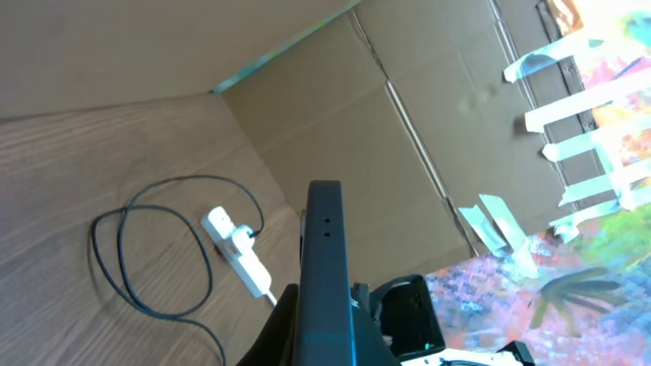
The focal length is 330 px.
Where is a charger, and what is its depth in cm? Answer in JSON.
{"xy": [234, 239], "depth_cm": 64.6}
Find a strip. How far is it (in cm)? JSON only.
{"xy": [617, 87], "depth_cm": 82.3}
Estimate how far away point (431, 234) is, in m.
1.015
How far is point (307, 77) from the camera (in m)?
0.933
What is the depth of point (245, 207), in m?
0.829
